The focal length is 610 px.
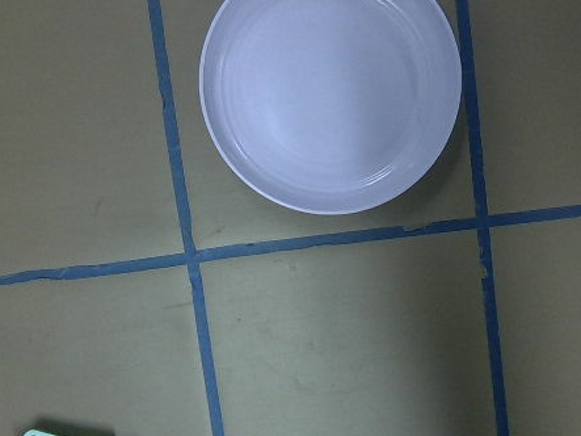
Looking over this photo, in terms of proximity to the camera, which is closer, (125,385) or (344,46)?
(344,46)

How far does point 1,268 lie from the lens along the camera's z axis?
520 mm

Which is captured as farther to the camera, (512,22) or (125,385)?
(125,385)

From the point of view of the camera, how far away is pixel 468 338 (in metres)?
0.50

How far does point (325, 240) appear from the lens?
1.655 ft

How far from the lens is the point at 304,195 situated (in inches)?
19.13

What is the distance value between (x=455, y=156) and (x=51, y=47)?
13.34 inches

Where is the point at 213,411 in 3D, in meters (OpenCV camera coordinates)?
(-0.067, 0.167, 0.521)

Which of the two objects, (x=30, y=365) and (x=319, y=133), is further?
(x=30, y=365)

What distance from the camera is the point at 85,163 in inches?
20.07

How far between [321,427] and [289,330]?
0.295 ft

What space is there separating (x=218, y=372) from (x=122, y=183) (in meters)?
0.18

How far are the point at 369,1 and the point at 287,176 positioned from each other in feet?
0.49

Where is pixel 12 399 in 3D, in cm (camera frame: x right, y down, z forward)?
(-24.0, 15.7, 52.9)

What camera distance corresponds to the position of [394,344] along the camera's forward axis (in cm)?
50.8

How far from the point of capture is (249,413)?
519 mm

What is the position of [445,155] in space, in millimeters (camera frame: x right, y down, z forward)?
(126, -51, 493)

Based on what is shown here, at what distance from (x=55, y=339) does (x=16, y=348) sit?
35mm

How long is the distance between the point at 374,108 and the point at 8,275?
0.34 meters

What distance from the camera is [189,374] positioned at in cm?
51.9

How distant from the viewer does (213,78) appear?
48.0 centimetres
